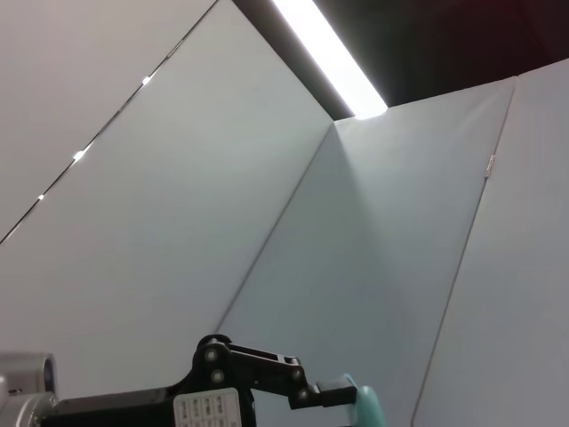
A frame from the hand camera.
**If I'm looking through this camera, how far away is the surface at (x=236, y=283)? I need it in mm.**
999 millimetres

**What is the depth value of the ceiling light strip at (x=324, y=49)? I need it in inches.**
127 inches

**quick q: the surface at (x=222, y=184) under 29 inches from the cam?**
No

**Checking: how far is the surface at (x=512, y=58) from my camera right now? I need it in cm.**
298 centimetres

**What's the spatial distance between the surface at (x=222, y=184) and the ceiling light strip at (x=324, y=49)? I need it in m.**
2.45 metres

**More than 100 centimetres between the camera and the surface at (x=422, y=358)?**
No

